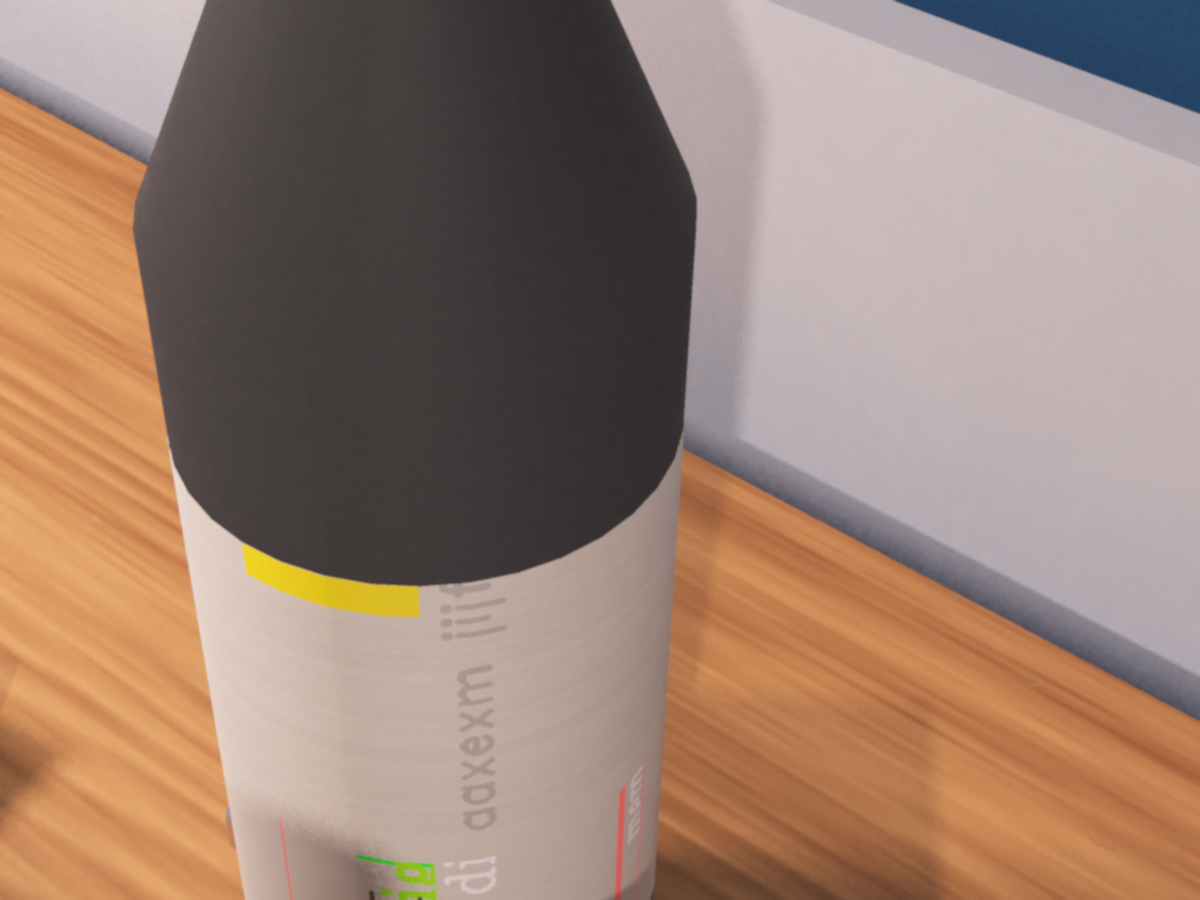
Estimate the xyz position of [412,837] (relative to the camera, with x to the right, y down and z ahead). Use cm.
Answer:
(-2.8, 5.9, 29.0)

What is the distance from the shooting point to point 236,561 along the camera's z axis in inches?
10.38

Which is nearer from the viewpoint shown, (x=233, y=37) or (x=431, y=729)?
(x=233, y=37)

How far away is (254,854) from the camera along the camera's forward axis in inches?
12.47

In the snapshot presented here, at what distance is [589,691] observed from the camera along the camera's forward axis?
281 millimetres

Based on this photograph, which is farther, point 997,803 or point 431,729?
point 997,803

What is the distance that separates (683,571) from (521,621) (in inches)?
8.27

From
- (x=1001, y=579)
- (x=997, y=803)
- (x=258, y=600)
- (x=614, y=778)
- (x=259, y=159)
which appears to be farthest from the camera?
(x=1001, y=579)

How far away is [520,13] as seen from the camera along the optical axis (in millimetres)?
222

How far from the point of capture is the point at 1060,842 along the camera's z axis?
0.410 meters

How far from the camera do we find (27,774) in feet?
1.372

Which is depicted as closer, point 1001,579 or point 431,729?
point 431,729

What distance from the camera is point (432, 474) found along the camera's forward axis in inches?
9.50

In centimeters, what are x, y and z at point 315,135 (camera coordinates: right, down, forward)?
(-3.3, -3.7, 22.3)

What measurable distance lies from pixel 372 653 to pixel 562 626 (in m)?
0.027

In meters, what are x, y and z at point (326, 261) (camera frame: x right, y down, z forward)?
(-0.033, -0.022, 0.227)

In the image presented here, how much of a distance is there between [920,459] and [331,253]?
30.2cm

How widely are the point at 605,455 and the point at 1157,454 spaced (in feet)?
0.788

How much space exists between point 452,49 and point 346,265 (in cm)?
2.8

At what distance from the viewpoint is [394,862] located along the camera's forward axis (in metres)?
0.294

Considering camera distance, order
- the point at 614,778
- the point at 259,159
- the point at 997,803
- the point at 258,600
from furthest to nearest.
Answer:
the point at 997,803, the point at 614,778, the point at 258,600, the point at 259,159

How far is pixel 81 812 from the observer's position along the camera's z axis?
41.1 centimetres
